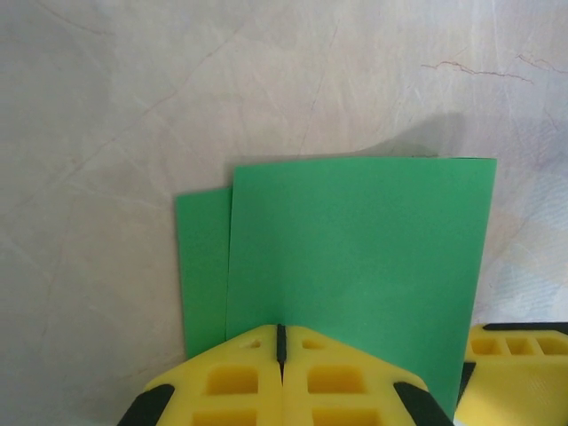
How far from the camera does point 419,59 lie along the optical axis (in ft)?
0.304

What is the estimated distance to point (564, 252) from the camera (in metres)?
0.243

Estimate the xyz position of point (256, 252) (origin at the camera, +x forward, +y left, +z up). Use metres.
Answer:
(0.080, 0.005, -0.009)

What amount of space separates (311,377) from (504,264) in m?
0.157

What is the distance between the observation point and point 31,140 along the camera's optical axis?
1.98 inches

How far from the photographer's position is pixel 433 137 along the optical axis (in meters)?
0.108

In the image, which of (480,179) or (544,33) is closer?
(480,179)

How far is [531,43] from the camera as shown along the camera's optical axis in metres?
0.124

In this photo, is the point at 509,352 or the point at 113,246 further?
the point at 509,352

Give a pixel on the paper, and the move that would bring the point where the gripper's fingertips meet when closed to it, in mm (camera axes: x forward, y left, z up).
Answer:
(355, 257), offset (2, -20, 23)

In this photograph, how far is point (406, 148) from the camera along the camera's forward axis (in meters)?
0.102

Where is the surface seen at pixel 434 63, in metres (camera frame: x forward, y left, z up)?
(0.097, -0.044, 0.042)

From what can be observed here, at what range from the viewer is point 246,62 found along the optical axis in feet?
0.214

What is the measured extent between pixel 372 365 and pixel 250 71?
0.062m

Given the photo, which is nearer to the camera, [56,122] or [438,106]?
[56,122]

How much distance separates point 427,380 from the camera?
0.120 metres

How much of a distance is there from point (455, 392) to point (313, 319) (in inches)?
2.90

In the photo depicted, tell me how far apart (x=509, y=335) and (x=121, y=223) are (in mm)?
152
